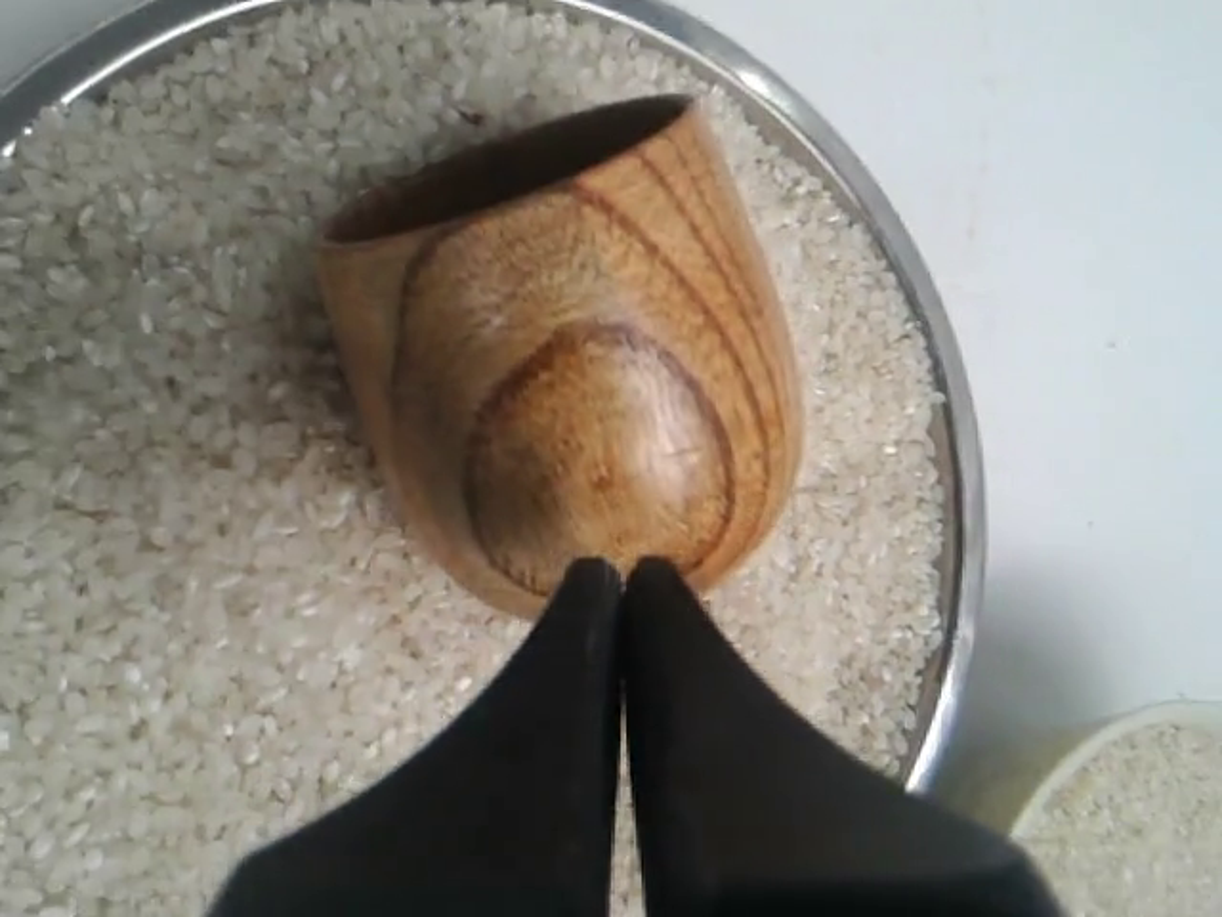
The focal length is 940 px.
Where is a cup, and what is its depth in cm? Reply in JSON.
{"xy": [571, 325], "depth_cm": 12.9}
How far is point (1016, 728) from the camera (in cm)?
27.2
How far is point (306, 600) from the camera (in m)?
0.168
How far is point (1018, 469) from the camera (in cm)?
27.7
